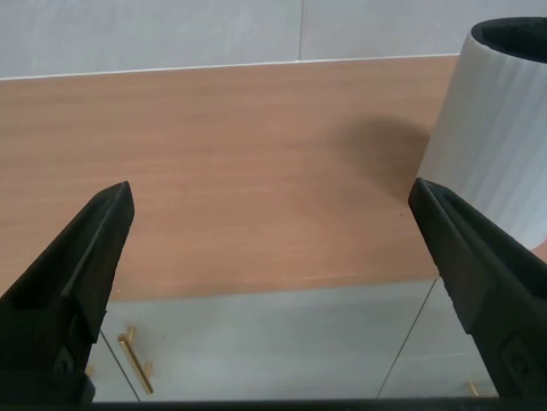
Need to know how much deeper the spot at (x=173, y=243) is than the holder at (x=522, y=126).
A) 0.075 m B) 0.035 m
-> A
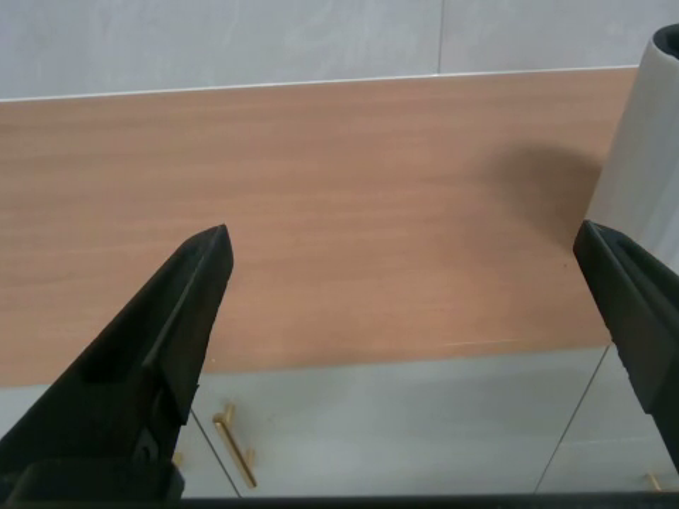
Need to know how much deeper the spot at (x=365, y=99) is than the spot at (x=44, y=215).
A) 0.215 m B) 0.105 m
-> A
